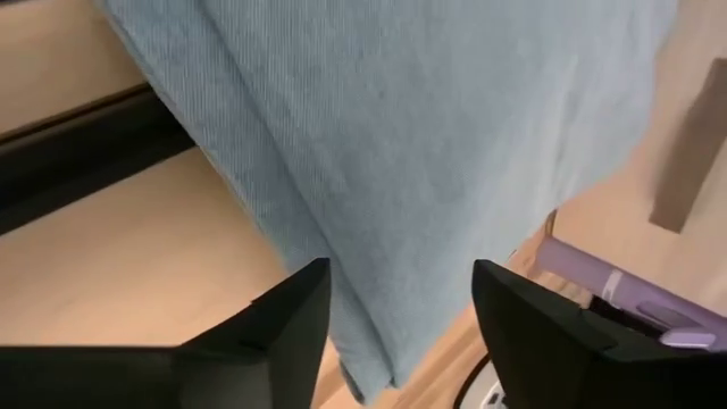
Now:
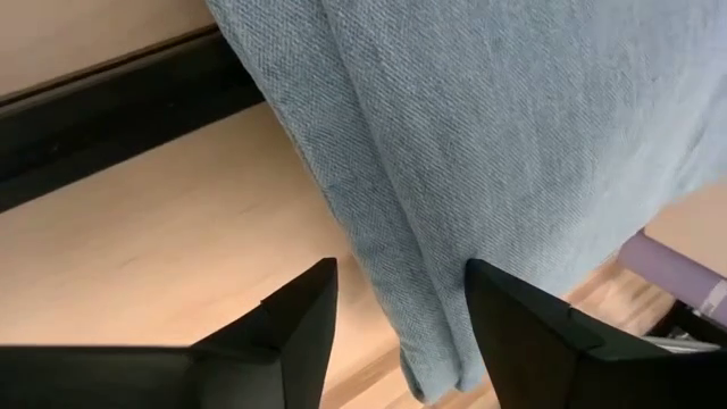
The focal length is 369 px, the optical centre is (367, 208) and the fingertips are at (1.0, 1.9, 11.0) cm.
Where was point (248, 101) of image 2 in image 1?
[178, 148]
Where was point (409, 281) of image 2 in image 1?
[335, 291]
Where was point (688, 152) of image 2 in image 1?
[558, 164]
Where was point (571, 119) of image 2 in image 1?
[450, 150]
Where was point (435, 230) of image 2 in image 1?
[350, 243]
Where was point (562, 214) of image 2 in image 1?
[455, 224]
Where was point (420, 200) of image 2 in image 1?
[335, 220]
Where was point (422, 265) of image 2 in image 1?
[343, 274]
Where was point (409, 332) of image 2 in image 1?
[340, 334]
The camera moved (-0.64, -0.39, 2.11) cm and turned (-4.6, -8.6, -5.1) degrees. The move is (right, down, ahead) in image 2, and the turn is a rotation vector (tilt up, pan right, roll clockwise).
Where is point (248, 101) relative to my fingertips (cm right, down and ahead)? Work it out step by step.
Match in image 1: (178, 148)
Lens distortion: small
With the camera's turn undone = (178, 148) rotated by (4.6, 8.6, 5.1) degrees = (248, 108)
Shift in y = 108 − 101 = 7 px, too small to triangulate
Depth ≈ 10.2 cm
Right of the camera = (x − centre x) × depth / focal length = (248 − 367) × 10.2 / 369 = -3.3 cm
Down from the camera = (y − centre y) × depth / focal length = (101 − 208) × 10.2 / 369 = -3.0 cm
Offset = (right, down, depth) − fingertips = (-3.3, -3.0, 10.2) − (1.0, 1.9, 11.0) = (-4.3, -4.9, -0.8) cm
Between the fingers? no
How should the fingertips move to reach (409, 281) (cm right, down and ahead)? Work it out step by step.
Match in image 1: (335, 291)
Lens distortion: small
With the camera's turn undone = (335, 291) rotated by (4.6, 8.6, 5.1) degrees = (385, 259)
Shift in x = 385 − 409 = -24 px
Pixels from centre = 385 − 367 = 18 px
Depth = (focal length × move right − pixels from centre × move ahead) / shift = (369 × (-0.64) − 18 × 2.11) / (-24) = (-236.16 − 37.98) / (-24) = -274.14 / (-24) = 11.4 cm
Right of the camera = (x − centre x) × depth / focal length = (409 − 367) × 11.4 / 369 = 1.3 cm
Down from the camera = (y − centre y) × depth / focal length = (281 − 208) × 11.4 / 369 = 2.3 cm
Offset = (right, down, depth) − fingertips = (1.3, 2.3, 11.4) − (1.0, 1.9, 11.0) = (0.3, 0.4, 0.4) cm
Between the fingers? yes
